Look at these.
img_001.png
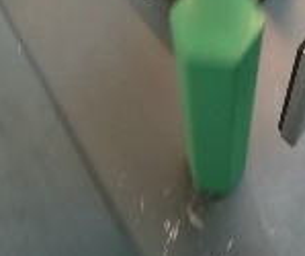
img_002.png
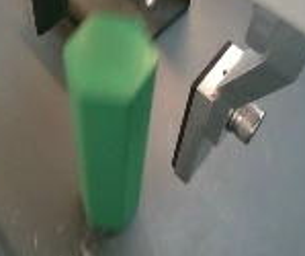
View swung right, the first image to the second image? yes
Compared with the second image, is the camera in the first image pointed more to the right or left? left
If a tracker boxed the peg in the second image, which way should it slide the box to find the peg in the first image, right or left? right
